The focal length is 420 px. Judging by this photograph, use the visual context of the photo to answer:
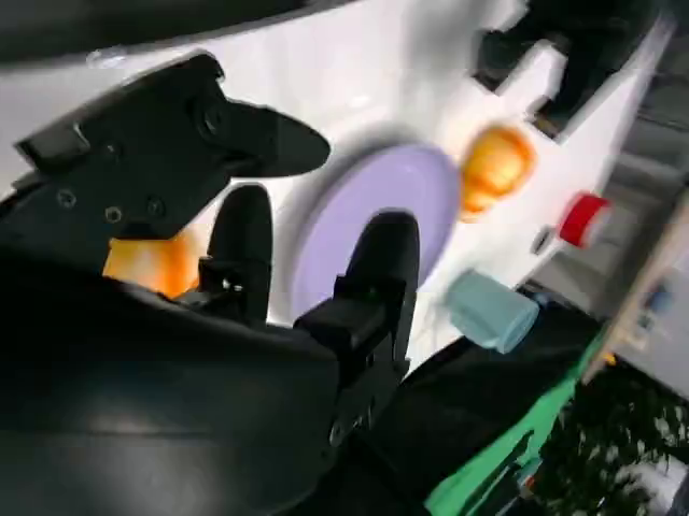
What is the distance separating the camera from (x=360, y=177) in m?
0.318

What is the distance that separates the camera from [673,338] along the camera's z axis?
2.188 meters

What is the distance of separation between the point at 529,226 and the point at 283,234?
1.619 feet

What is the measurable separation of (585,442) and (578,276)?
300.6 cm

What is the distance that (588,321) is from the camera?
1.169 metres

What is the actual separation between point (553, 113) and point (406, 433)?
845 millimetres

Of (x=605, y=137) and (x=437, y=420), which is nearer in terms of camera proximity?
(x=605, y=137)

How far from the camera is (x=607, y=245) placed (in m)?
2.001

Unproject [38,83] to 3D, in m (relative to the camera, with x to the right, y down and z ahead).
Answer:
(-0.126, -0.074, 0.172)

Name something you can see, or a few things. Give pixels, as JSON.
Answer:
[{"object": "plate", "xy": [371, 215]}]

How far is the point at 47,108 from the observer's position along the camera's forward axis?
0.178m

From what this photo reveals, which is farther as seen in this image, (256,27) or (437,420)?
(437,420)

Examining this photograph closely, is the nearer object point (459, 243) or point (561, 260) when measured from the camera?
point (459, 243)

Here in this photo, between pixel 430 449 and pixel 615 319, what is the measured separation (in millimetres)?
1548

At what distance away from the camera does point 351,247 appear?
1.197ft

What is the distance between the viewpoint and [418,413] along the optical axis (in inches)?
39.22

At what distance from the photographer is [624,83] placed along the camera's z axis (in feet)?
2.078

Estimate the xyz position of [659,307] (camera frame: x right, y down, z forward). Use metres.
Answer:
(1.614, 0.236, 2.142)
